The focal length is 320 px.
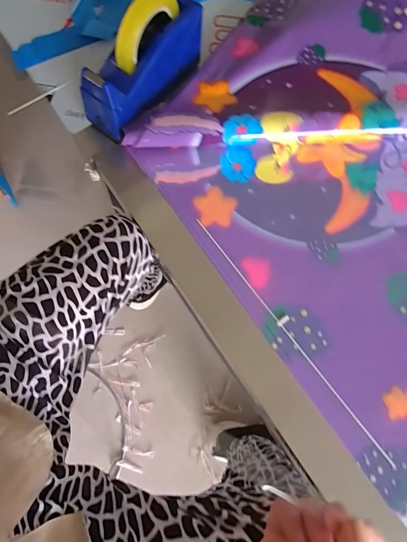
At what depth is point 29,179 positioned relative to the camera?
0.895 metres

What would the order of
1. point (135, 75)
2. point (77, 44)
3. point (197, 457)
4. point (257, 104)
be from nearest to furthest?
point (135, 75) < point (257, 104) < point (77, 44) < point (197, 457)

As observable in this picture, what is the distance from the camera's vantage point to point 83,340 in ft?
1.300

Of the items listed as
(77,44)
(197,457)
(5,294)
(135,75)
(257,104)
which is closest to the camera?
(5,294)

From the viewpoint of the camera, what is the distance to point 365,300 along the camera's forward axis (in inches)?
18.02

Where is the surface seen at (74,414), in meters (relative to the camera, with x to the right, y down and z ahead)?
(-0.326, 0.351, 0.776)

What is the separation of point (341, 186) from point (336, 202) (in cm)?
2.8

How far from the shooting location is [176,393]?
827mm

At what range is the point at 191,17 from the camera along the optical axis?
425 millimetres

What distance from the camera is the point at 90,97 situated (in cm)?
41.4

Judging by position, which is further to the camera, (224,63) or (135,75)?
(224,63)

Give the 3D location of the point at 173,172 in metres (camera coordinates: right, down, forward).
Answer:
(-0.050, -0.149, 0.469)

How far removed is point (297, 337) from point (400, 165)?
30.5cm

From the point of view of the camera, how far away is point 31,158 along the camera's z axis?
901 millimetres

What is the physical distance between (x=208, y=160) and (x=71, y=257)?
0.803 feet

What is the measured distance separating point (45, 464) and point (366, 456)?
355 mm

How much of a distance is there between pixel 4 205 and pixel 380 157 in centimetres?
92.3

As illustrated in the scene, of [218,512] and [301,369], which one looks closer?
[218,512]

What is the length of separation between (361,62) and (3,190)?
2.910ft

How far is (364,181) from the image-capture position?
0.500 m

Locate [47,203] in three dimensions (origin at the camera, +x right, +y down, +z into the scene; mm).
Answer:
(-484, -208, 912)

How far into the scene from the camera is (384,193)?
0.501 m

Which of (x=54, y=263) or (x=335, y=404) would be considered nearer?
(x=54, y=263)
